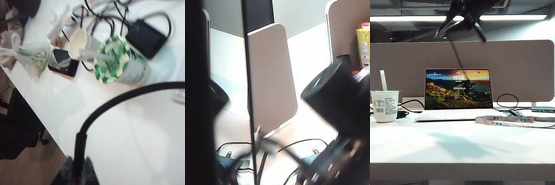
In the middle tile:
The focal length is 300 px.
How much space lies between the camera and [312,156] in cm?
85.9

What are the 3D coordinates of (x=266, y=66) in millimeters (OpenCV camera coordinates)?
(-34, -77, 889)

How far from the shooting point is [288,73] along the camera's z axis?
3.154 feet

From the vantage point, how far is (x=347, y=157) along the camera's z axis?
0.317m

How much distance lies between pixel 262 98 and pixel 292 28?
8.189 ft

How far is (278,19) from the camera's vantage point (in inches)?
133.16

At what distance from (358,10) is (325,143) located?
522 mm

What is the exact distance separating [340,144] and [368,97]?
0.196ft

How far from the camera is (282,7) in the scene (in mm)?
3261

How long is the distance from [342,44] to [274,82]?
0.331 m

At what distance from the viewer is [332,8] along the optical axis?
3.361 ft

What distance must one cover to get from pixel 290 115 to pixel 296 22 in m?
2.361

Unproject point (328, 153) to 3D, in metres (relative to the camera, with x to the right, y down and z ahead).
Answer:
(0.055, 0.065, 0.331)

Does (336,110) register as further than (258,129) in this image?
No

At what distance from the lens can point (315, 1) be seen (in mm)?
2927

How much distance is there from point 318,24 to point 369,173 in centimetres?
283.4

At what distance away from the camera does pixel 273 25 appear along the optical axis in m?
0.879

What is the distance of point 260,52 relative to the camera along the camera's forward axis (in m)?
0.863

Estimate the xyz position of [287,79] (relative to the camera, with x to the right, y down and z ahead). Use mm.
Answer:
(32, -41, 965)
